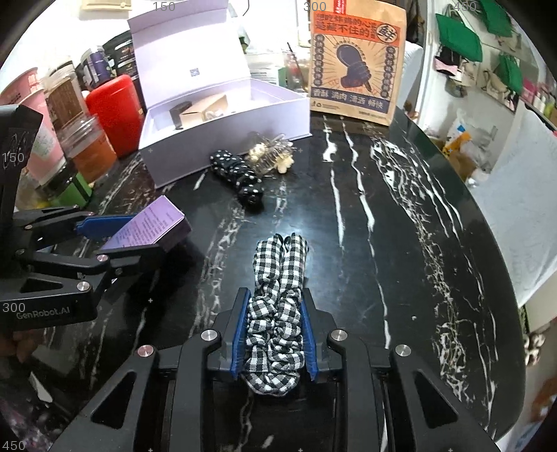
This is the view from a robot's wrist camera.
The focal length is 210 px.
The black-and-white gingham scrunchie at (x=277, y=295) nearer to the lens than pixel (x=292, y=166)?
Yes
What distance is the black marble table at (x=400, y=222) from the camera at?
17.7 centimetres
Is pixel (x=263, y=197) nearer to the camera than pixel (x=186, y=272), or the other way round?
Pixel (x=186, y=272)
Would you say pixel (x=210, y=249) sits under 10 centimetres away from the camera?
No
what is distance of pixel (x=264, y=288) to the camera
10.8 centimetres
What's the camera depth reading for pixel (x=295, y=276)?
11.0 centimetres
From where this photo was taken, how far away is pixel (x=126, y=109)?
25.9 centimetres
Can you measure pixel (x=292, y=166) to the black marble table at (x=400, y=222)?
13.3 centimetres
